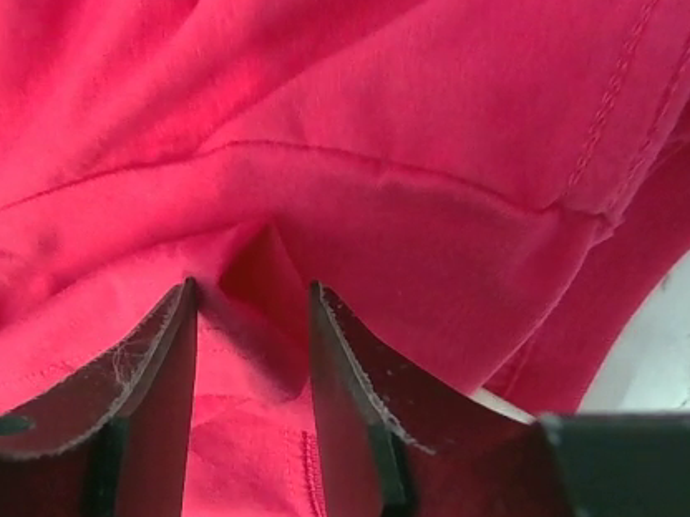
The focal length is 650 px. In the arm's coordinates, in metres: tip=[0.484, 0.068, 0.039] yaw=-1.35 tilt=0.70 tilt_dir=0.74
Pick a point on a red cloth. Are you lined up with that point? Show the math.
Red cloth: pixel (466, 101)
Going straight down, the gripper lands at: (258, 295)
Offset right in the image ≈ 0.042 m
Offset up in the image ≈ 0.047 m
Image right, in the arm's axes = (cos(yaw), sin(yaw)) = (cos(-1.35), sin(-1.35)) = (0.219, -0.976)
Image up, in the arm's axes = (-sin(yaw), cos(yaw)) = (0.976, 0.219)
Move = offset right · image right + offset up · image up = 0.042 · (0.219, -0.976) + 0.047 · (0.976, 0.219) = (0.055, -0.031) m
Goal = tip + move = (0.484, 0.068) + (0.055, -0.031) = (0.539, 0.037) m
Distance to move = √(0.055² + (-0.031)²) = 0.063 m
Lined up (within 0.02 m)? 0.063 ≥ 0.02, so no
